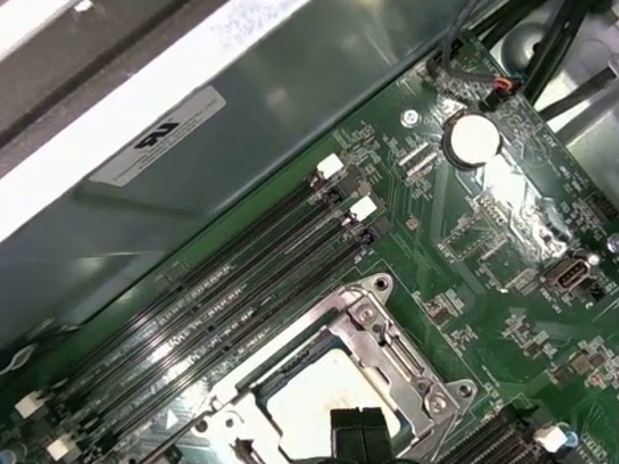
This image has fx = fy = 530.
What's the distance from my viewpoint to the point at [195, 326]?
21.8 cm from the camera.
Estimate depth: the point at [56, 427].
20.5 cm or so.
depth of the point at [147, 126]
7.0 cm.
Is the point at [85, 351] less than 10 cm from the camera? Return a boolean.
False
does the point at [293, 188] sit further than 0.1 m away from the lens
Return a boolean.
True
